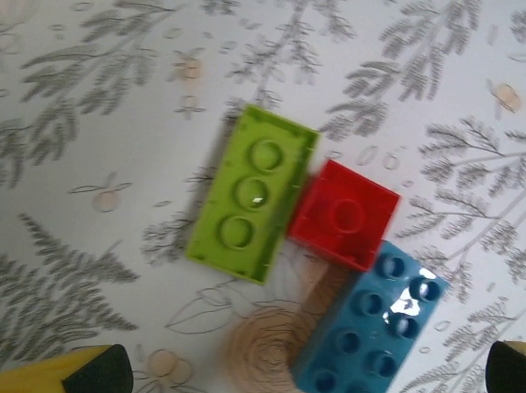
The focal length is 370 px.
(1) If you compare how far the blue brick at [372, 332] and the lime brick at [252, 193] are from the gripper's fingertips, which one is farther?
Solution: the lime brick
(2) Does the distance between the red brick at [344, 215] and the gripper's forward line exceed 10 mm? (yes/no)
Solution: yes
(3) Is a 20 mm forward movement of the gripper going to undershoot the red brick at [344, 215] with the fingertips? (yes/no)
Solution: yes
